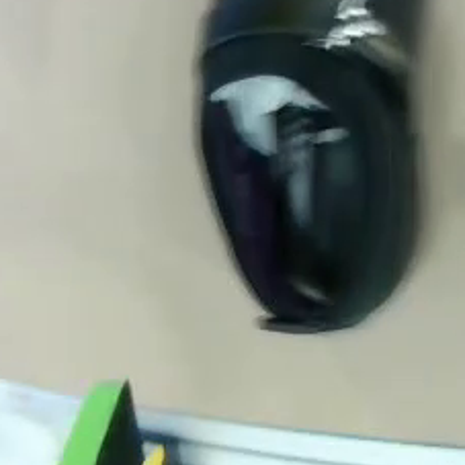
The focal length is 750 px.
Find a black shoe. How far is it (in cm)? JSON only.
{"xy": [314, 23], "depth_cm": 26.7}
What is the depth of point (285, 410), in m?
0.420
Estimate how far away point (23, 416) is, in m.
0.693
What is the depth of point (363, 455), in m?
0.568
